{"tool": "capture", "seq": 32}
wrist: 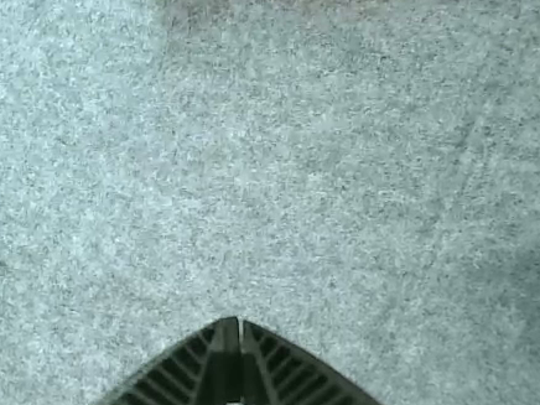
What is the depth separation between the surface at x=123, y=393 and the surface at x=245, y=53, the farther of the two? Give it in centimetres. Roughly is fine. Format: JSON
{"estimate_cm": 21}

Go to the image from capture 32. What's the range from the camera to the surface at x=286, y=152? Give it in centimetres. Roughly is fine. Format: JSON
{"estimate_cm": 29}

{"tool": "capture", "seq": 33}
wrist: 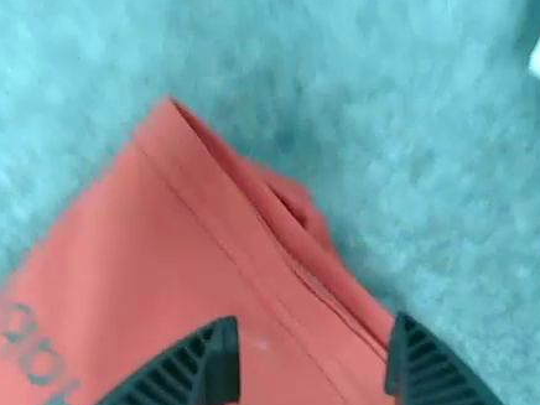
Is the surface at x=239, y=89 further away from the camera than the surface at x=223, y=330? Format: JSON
{"estimate": true}

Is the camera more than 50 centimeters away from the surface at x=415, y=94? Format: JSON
{"estimate": false}

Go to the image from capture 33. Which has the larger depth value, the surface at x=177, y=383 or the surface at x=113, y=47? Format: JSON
{"estimate": "surface at x=113, y=47"}

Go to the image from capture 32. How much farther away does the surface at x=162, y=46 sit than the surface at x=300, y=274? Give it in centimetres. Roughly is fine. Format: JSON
{"estimate_cm": 5}

